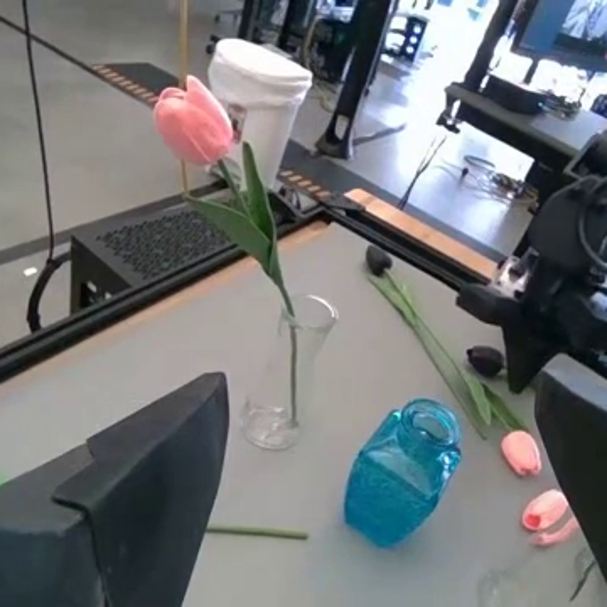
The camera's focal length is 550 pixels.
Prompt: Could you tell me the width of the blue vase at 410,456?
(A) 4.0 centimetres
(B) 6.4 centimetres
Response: (B)

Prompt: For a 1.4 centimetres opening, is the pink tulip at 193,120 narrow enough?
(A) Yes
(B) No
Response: (B)

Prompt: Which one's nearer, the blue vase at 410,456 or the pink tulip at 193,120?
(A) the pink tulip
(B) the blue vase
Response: (A)

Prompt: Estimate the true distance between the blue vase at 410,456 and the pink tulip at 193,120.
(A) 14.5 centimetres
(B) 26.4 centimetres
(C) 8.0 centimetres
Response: (B)

